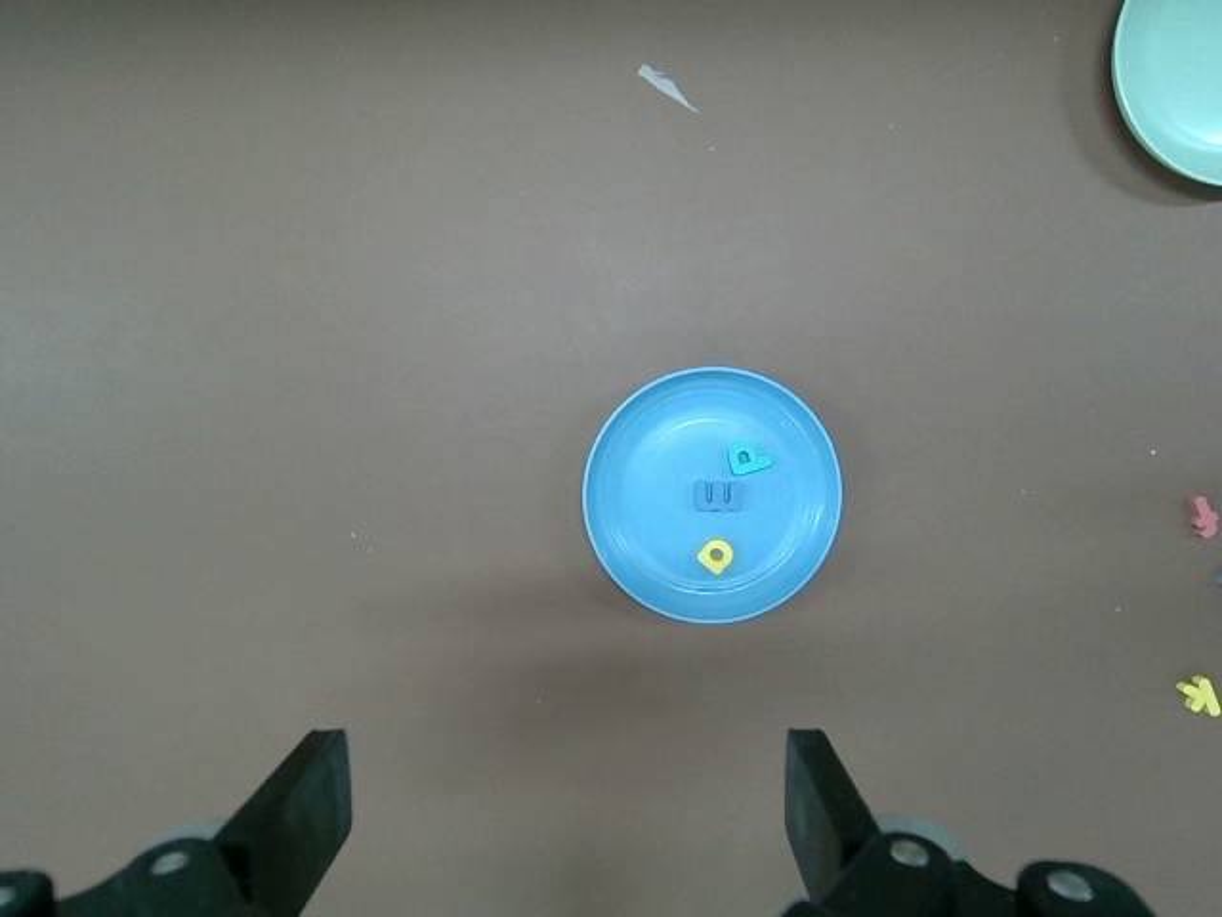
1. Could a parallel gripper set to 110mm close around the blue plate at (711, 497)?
no
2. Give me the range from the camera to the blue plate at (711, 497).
Maybe 579mm.
